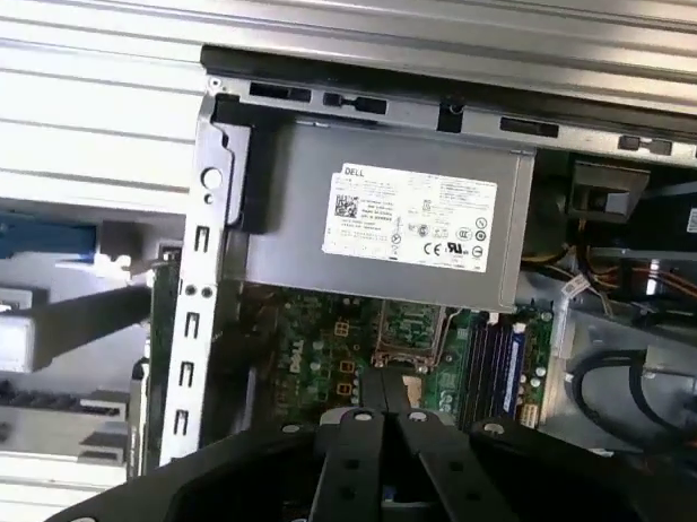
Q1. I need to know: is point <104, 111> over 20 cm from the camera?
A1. Yes.

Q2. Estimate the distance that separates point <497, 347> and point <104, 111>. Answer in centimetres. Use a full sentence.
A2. The direct distance between point <497, 347> and point <104, 111> works out to 36.8 cm.

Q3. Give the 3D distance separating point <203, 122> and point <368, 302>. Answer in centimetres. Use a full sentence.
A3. distance from point <203, 122> to point <368, 302> is roughly 20.1 cm

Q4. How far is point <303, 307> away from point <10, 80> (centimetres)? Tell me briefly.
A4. Straight-line distance, point <303, 307> to point <10, 80>: 29.7 cm.

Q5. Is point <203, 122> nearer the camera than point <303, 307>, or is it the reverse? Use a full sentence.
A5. Of point <203, 122> and point <303, 307>, the lower depth value goes to point <203, 122>.

